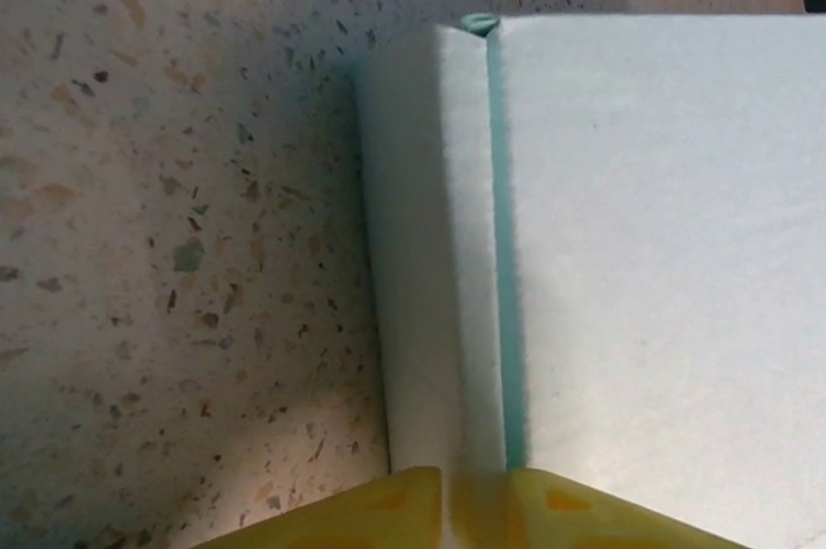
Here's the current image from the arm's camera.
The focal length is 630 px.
Query: What is the distance between the camera and the paper box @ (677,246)?
Result: 101 mm.
Query: Is the paper box right of the gripper or left of it?
Result: Right.
